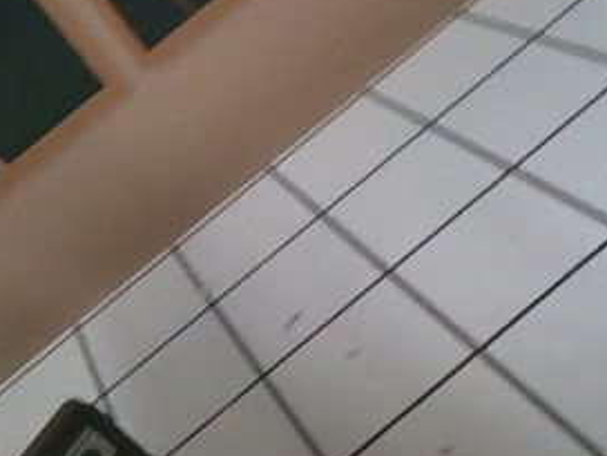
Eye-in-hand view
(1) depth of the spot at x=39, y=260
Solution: 751 millimeters
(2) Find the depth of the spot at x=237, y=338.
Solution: 580 millimeters
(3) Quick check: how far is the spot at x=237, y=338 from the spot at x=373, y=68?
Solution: 302 millimeters
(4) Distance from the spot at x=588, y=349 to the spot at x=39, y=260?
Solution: 489 millimeters
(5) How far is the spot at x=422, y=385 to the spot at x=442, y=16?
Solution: 450 millimeters
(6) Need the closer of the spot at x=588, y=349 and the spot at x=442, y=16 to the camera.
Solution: the spot at x=588, y=349
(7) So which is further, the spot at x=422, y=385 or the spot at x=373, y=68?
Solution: the spot at x=373, y=68
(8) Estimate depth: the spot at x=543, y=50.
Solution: 631 millimeters
